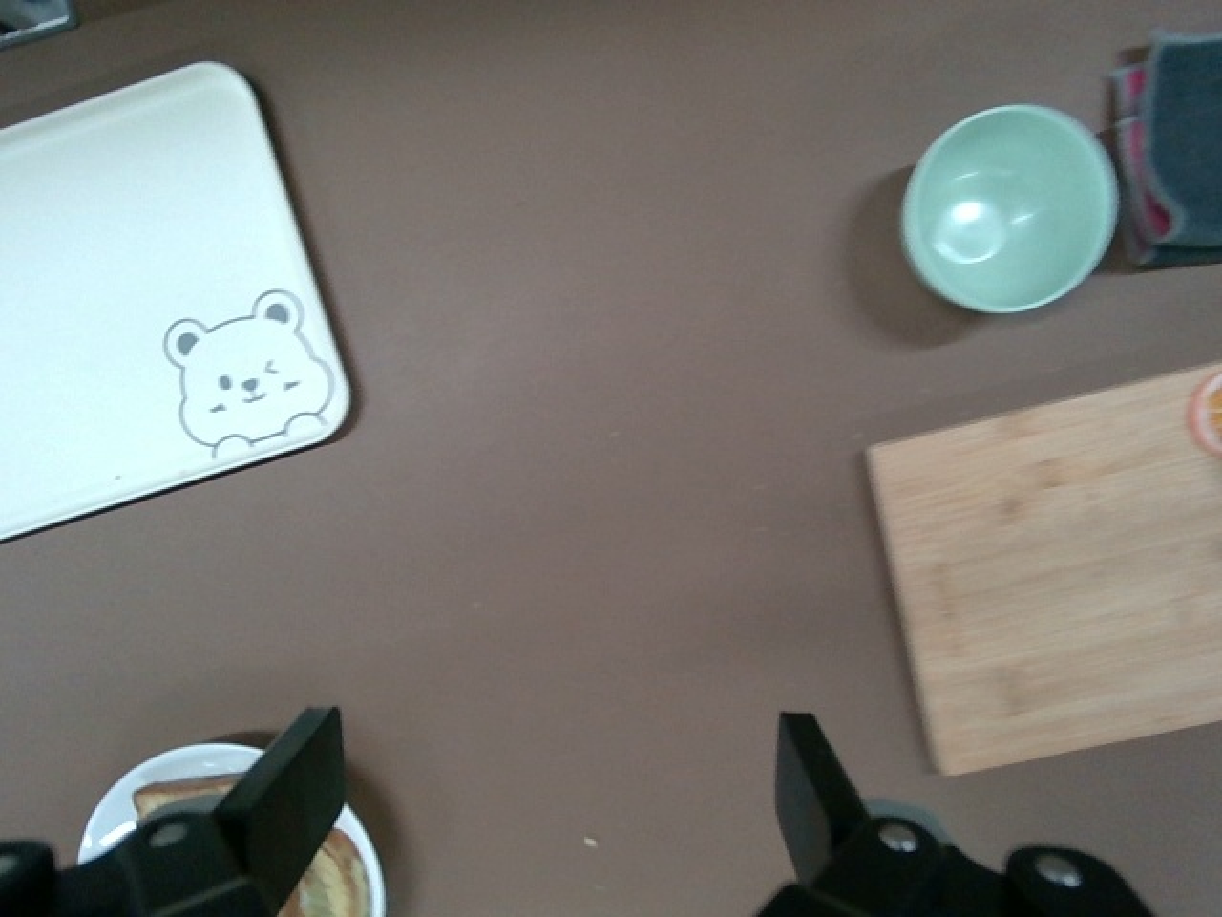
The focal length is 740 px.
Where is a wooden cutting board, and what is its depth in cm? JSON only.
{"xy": [1054, 530], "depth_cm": 49.5}
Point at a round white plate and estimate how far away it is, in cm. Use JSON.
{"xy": [214, 759], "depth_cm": 53.1}
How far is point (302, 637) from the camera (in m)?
0.549
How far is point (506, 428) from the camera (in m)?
0.527
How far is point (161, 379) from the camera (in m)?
0.538
